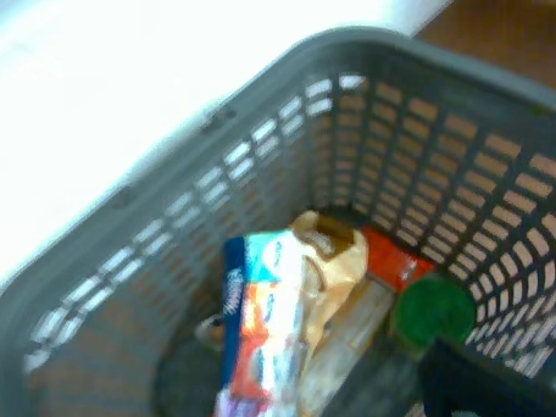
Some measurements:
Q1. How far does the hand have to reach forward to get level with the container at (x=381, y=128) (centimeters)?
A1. 33.0 cm from the fingertips.

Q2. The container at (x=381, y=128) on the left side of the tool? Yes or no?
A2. No

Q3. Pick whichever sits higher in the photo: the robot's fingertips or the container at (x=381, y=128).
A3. The container at (x=381, y=128) is higher in the photo.

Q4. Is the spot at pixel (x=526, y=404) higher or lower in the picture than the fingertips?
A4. The spot at pixel (x=526, y=404) is lower in the picture.

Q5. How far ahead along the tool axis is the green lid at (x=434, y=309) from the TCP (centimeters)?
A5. Looks like 24.7 cm.

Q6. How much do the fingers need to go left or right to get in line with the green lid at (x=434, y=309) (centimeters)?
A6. 21.6 cm to the right to line up with the green lid at (x=434, y=309).

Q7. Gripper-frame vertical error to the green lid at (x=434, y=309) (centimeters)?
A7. The TCP, moving up or down in the gripper's own frame to center on the green lid at (x=434, y=309), needs to go 18.3 cm down.

